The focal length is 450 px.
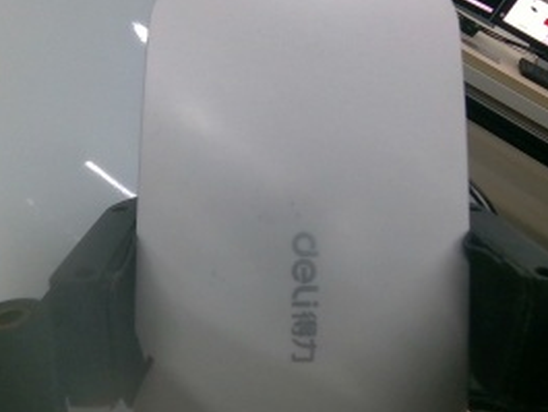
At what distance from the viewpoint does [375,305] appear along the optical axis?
8.2 centimetres

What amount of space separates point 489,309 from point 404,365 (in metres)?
0.018

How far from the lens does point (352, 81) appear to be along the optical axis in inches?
3.32

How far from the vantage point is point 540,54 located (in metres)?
1.363

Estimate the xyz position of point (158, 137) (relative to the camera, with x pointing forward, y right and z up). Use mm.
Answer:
(83, -22, 13)

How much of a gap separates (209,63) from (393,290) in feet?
0.177

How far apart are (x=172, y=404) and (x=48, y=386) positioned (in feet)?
0.116

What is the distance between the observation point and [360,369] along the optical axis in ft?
0.268

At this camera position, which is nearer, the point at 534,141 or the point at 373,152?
the point at 373,152

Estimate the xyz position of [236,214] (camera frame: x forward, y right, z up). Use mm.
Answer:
(82, -7, -1)

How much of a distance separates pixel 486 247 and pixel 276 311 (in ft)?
0.126

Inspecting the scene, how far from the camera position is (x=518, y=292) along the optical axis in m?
0.072

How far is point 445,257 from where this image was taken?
0.083m

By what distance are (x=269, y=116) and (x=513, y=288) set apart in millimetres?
50

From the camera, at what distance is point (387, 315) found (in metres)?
0.082

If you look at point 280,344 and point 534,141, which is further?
point 534,141

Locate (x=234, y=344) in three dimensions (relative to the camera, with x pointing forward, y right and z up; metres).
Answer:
(0.081, -0.007, -0.025)

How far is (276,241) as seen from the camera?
0.082m

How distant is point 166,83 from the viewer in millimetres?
83

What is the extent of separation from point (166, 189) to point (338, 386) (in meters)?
0.047

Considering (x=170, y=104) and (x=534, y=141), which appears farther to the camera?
(x=534, y=141)
